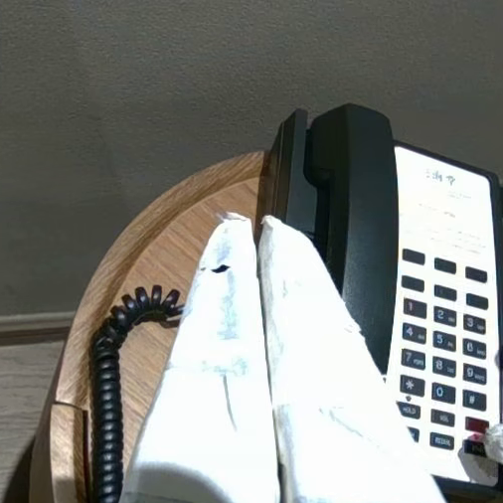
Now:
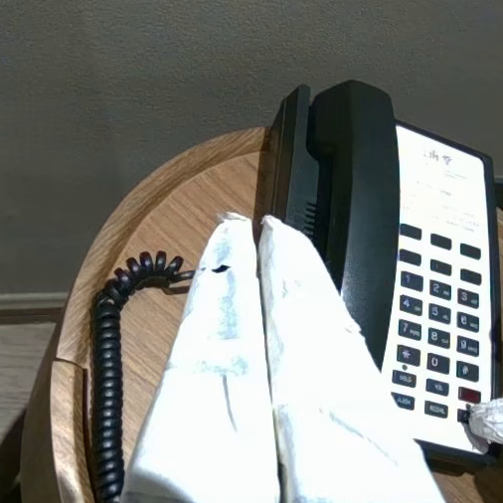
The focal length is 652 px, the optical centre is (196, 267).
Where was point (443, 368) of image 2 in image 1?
[449, 397]
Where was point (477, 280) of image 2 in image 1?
[484, 305]
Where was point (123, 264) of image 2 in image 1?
[120, 302]
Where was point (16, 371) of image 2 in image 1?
[30, 391]
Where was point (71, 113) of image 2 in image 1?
[70, 141]
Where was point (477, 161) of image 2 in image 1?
[482, 179]
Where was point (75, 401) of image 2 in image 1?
[75, 444]
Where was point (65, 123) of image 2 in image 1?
[65, 151]
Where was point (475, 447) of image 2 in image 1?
[485, 479]
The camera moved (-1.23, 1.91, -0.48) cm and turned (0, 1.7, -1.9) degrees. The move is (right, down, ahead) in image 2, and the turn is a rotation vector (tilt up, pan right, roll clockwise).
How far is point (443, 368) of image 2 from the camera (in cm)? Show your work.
In image 1: (449, 397)
Lens distortion: small
Without the rotation = (449, 397) rotated by (0, -1.7, 1.9) degrees = (423, 403)
Parallax in y = 403 - 368 = 35 px
Pixels from centre = 403 - 267 = 136 px
Depth = (focal length * move down - pixels from centre * move ahead) / parallax = (652 * 1.91 - 136 * (-0.48)) / 35 = (1245.32 - (-65.28)) / 35 = 1310.6 / 35 = 37.4 cm
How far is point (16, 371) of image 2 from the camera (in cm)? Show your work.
In image 1: (30, 391)
Lens distortion: small
Without the rotation = (30, 391) rotated by (0, -1.7, 1.9) degrees = (5, 386)
Parallax in y = 386 - 371 = 15 px
Pixels from centre = 386 - 267 = 119 px
Depth = (focal length * move down - pixels from centre * move ahead) / parallax = (652 * 1.91 - 119 * (-0.48)) / 15 = (1245.32 - (-57.12)) / 15 = 1302.44 / 15 = 86.8 cm
